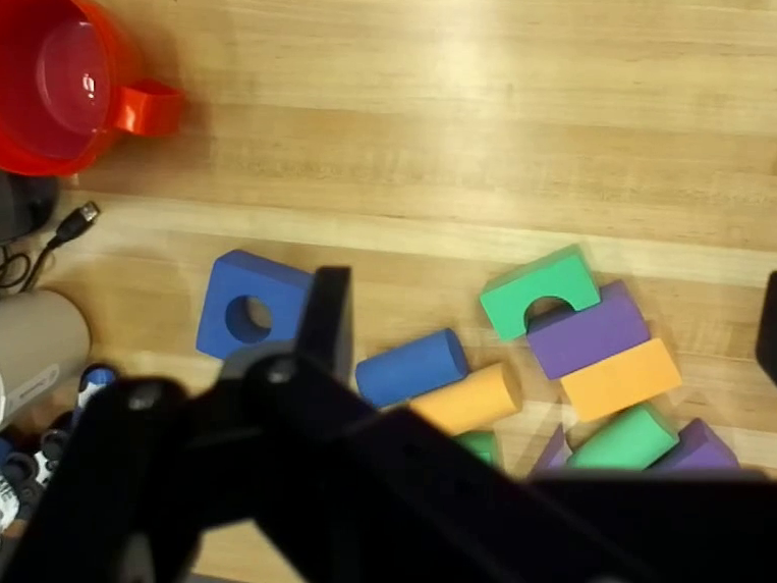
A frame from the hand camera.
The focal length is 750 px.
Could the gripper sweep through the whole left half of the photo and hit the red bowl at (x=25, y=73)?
Yes
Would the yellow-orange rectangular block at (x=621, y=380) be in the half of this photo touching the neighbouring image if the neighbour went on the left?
No
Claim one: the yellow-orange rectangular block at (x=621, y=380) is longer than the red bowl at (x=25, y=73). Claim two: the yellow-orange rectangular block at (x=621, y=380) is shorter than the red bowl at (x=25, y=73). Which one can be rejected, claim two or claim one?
Claim one
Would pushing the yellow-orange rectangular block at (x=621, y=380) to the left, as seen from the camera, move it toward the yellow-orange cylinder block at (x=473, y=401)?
Yes
